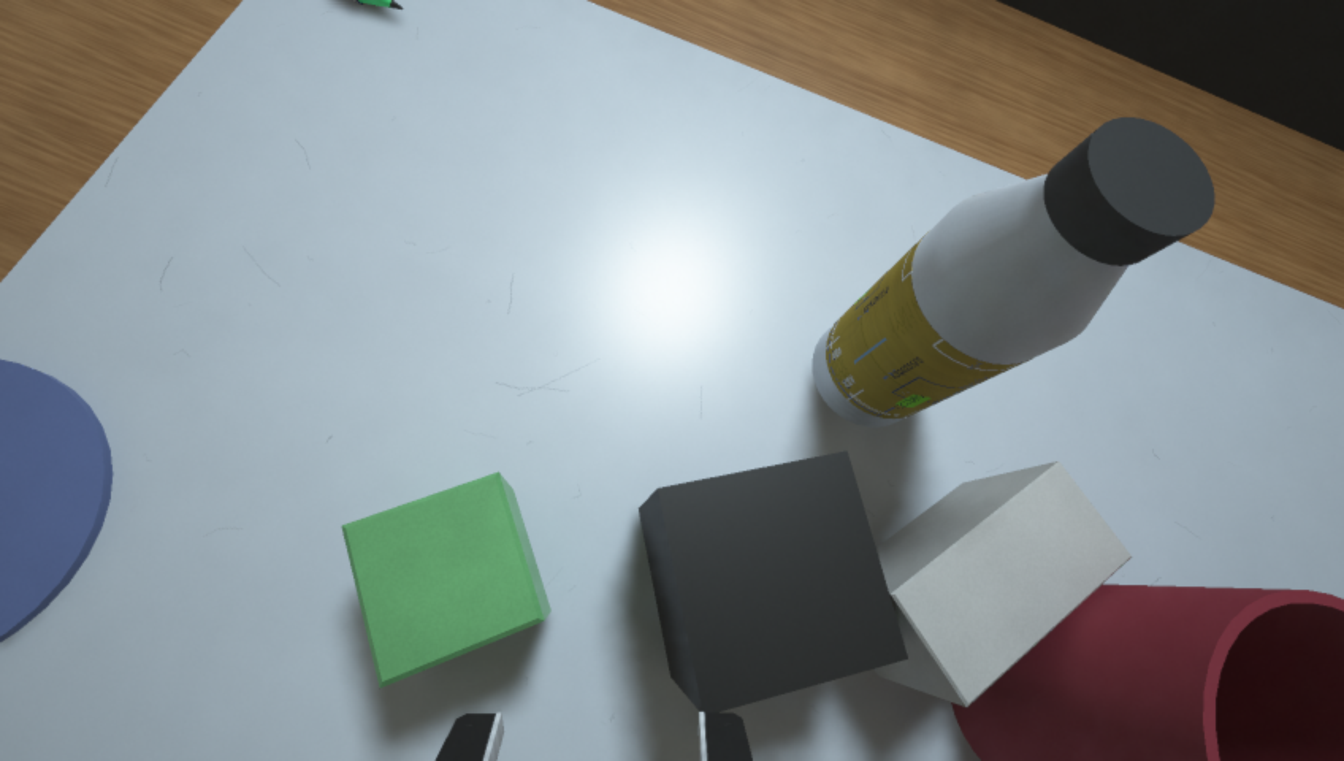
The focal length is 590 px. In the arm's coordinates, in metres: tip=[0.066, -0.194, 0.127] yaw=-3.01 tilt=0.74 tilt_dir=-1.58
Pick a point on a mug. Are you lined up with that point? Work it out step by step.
Mug: pixel (1164, 680)
Where the gripper would land if lowered vertically: (590, 640)
Gap right in the image ~ 0.136 m
Gap up in the image ~ -0.001 m
Image right, in the arm's axes = (cos(yaw), sin(yaw)) = (cos(-3.01), sin(-3.01)) = (-0.991, -0.131)
Image up, in the arm's axes = (-sin(yaw), cos(yaw)) = (0.131, -0.991)
Move = gap right * image right + gap up * image up = 0.136 * (-0.991, -0.131) + (-0.001) * (0.131, -0.991) = (-0.135, -0.017) m
Target = tip + move = (0.066, -0.194) + (-0.135, -0.017) = (-0.069, -0.211) m
Distance to move = sqrt((-0.135)**2 + (-0.017)**2) = 0.136 m
Lined up (within 0.02 m)? 0.136 >= 0.02, so no
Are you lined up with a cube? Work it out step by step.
Cube: pixel (767, 582)
Where the gripper would land if lowered vertically: (590, 640)
Gap right in the image ~ 0.047 m
Gap up in the image ~ 0.021 m
Image right, in the arm's axes = (cos(yaw), sin(yaw)) = (cos(-3.01), sin(-3.01)) = (-0.991, -0.131)
Image up, in the arm's axes = (-sin(yaw), cos(yaw)) = (0.131, -0.991)
Move = gap right * image right + gap up * image up = 0.047 * (-0.991, -0.131) + 0.021 * (0.131, -0.991) = (-0.044, -0.027) m
Target = tip + move = (0.066, -0.194) + (-0.044, -0.027) = (0.022, -0.221) m
Distance to move = sqrt((-0.044)**2 + (-0.027)**2) = 0.052 m
Lined up (within 0.02 m)? 0.052 >= 0.02, so no
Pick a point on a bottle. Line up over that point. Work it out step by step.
Bottle: pixel (1011, 273)
Where the gripper would land if lowered vertically: (590, 640)
Gap right in the image ~ 0.098 m
Gap up in the image ~ 0.095 m
Image right, in the arm's axes = (cos(yaw), sin(yaw)) = (cos(-3.01), sin(-3.01)) = (-0.991, -0.131)
Image up, in the arm's axes = (-sin(yaw), cos(yaw)) = (0.131, -0.991)
Move = gap right * image right + gap up * image up = 0.098 * (-0.991, -0.131) + 0.095 * (0.131, -0.991) = (-0.085, -0.107) m
Target = tip + move = (0.066, -0.194) + (-0.085, -0.107) = (-0.019, -0.301) m
Distance to move = sqrt((-0.085)**2 + (-0.107)**2) = 0.137 m
Lined up already (within 0.02 m)? 0.137 >= 0.02, so no
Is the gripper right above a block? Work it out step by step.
Block: pixel (444, 576)
Where the gripper would land if lowered vertically: (590, 640)
Gap right in the image ~ -0.042 m
Gap up in the image ~ 0.022 m
Image right, in the arm's axes = (cos(yaw), sin(yaw)) = (cos(-3.01), sin(-3.01)) = (-0.991, -0.131)
Image up, in the arm's axes = (-sin(yaw), cos(yaw)) = (0.131, -0.991)
Move = gap right * image right + gap up * image up = -0.042 * (-0.991, -0.131) + 0.022 * (0.131, -0.991) = (0.045, -0.016) m
Target = tip + move = (0.066, -0.194) + (0.045, -0.016) = (0.111, -0.210) m
Distance to move = sqrt(0.045**2 + (-0.016)**2) = 0.048 m
Lined up (within 0.02 m)? 0.048 >= 0.02, so no
